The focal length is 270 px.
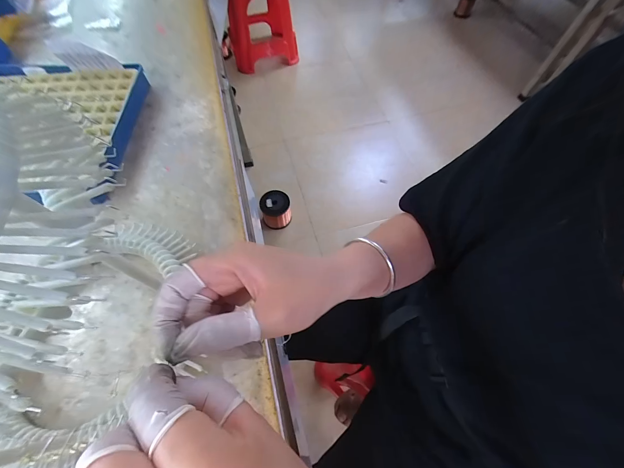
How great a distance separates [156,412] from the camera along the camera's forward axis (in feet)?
0.33

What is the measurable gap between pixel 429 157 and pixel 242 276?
1.57 metres

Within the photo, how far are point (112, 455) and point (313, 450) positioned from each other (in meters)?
0.93

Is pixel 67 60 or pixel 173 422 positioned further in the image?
pixel 67 60

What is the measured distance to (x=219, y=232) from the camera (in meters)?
0.36

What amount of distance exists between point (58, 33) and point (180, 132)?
0.49m

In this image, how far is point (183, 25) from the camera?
25.19 inches

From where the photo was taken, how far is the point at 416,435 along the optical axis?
1.271 ft

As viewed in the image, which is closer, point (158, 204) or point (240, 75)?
point (158, 204)

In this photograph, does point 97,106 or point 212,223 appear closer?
point 212,223

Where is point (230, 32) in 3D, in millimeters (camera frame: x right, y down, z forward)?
(-656, -1627, 2202)

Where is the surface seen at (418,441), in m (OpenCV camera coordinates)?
(0.150, 0.293, 0.384)

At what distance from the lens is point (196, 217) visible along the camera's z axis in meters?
0.37

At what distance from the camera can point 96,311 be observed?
1.032 feet

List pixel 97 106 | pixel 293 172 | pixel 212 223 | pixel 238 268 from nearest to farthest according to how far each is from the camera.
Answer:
pixel 238 268 < pixel 212 223 < pixel 97 106 < pixel 293 172

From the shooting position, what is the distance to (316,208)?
123.3 centimetres

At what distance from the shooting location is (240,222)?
1.209 ft

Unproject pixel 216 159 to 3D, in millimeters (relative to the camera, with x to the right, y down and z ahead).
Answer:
(-149, -116, 423)

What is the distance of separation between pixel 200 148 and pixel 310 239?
77.8 centimetres

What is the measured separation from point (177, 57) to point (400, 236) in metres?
0.60

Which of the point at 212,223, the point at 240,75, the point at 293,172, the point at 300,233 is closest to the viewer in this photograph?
the point at 212,223

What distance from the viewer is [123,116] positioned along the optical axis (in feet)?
1.49

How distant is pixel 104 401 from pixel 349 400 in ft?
2.07
